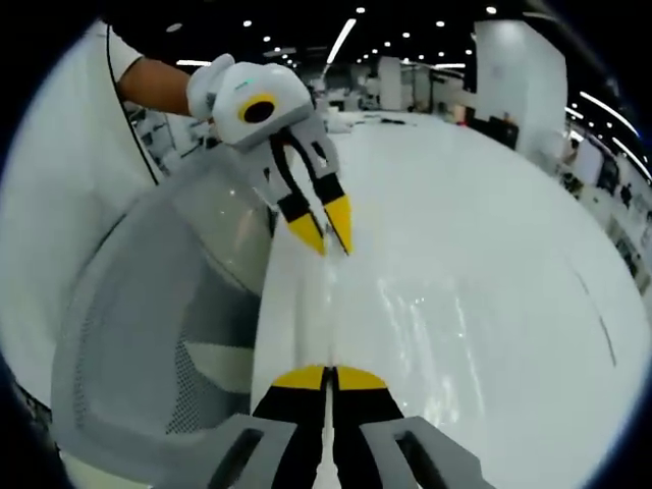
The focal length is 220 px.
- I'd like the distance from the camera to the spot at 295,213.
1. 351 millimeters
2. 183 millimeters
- 2. 183 millimeters
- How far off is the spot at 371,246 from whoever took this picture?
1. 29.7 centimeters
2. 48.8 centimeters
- 1. 29.7 centimeters
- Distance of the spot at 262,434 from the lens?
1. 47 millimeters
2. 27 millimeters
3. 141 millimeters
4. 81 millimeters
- 1. 47 millimeters
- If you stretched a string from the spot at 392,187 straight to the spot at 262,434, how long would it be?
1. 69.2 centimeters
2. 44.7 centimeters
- 2. 44.7 centimeters
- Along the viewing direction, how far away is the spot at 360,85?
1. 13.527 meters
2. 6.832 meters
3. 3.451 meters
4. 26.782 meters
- 3. 3.451 meters
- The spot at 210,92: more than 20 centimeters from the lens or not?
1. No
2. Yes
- 1. No
